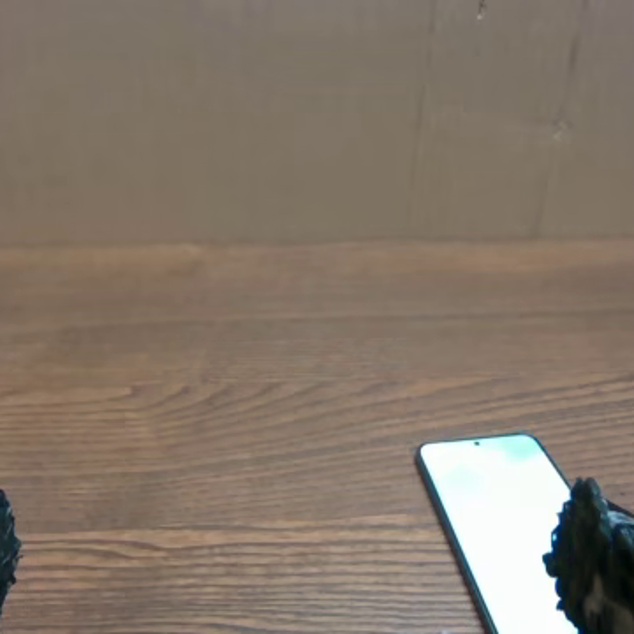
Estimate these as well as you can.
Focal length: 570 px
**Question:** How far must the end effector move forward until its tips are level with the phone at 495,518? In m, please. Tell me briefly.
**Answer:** About 0.147 m along the axis.

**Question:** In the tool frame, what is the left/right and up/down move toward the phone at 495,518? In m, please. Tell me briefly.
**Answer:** Move 0.103 m right and 0.149 m down.

